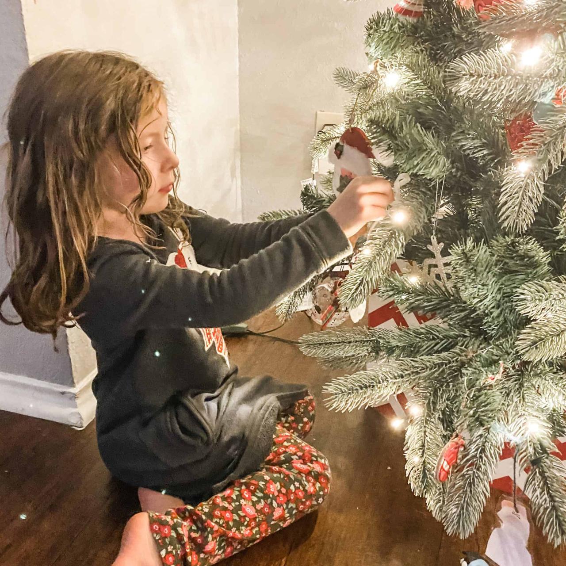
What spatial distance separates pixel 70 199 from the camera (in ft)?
2.11

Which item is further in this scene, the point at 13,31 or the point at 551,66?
the point at 13,31

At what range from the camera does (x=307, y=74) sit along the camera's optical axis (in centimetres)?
141

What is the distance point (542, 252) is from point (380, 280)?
19cm

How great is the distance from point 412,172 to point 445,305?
0.17 metres

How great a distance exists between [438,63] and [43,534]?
2.86 feet

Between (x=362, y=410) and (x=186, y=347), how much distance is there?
1.47 feet

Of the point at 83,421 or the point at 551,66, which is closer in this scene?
the point at 551,66

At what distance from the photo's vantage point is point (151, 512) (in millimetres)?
702

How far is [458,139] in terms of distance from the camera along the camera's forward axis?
2.01 ft

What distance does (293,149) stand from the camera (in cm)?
150

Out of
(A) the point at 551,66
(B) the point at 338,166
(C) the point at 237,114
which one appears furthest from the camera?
(C) the point at 237,114

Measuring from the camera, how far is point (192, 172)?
4.13ft

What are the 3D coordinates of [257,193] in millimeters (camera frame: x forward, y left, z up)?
(1582, 80, 278)

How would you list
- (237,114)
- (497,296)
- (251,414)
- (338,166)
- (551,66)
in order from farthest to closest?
(237,114)
(251,414)
(338,166)
(497,296)
(551,66)

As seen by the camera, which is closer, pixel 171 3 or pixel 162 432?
pixel 162 432

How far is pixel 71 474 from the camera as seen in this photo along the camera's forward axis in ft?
2.90

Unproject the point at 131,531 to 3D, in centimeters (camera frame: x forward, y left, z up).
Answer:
(68, 20, -33)

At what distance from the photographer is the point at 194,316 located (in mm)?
659

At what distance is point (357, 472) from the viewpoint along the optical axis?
896 millimetres

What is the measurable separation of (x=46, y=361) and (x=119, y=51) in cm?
56

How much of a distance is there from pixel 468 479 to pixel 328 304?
0.44m

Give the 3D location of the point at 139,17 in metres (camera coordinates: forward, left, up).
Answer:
(0.98, 0.27, 0.51)
